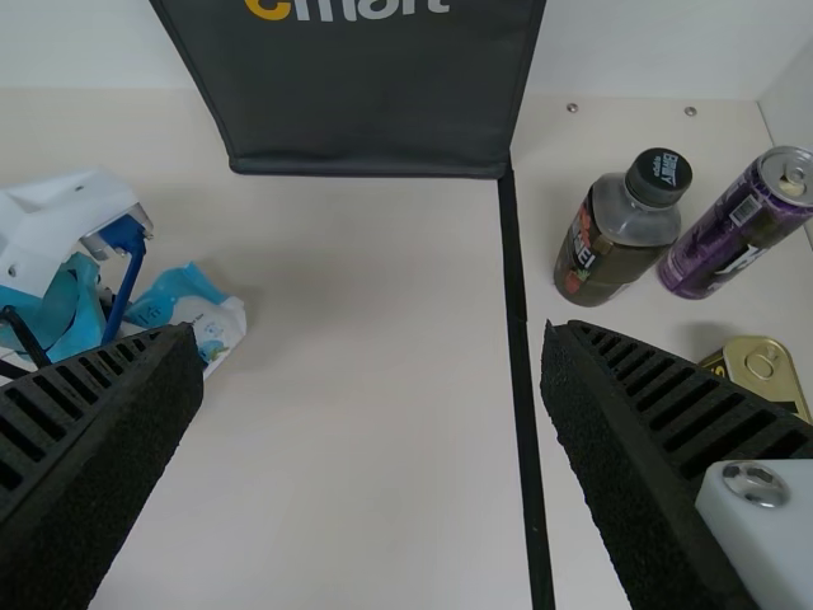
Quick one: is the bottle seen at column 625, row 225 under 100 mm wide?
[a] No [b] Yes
b
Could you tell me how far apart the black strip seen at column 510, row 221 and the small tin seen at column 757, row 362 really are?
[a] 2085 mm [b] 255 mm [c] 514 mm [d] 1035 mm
b
